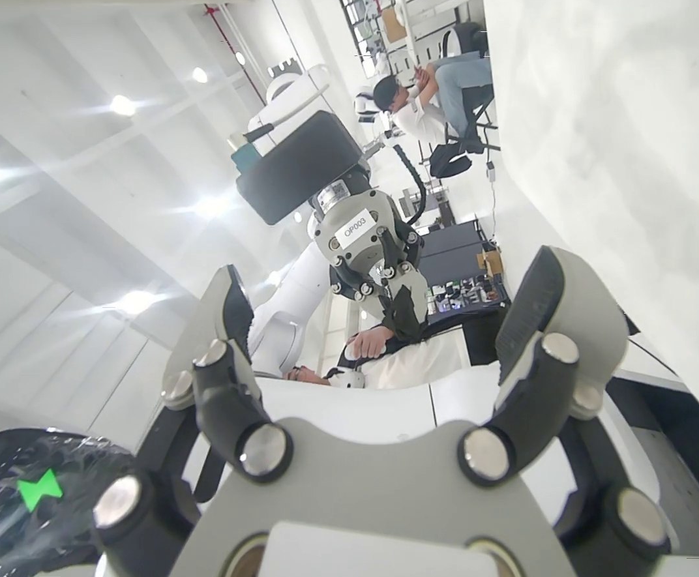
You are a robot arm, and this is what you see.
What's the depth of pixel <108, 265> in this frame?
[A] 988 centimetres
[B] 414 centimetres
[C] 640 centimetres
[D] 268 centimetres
[B] 414 centimetres
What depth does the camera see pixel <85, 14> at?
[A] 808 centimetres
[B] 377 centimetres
[B] 377 centimetres
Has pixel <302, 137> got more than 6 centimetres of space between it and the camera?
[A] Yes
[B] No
[A] Yes
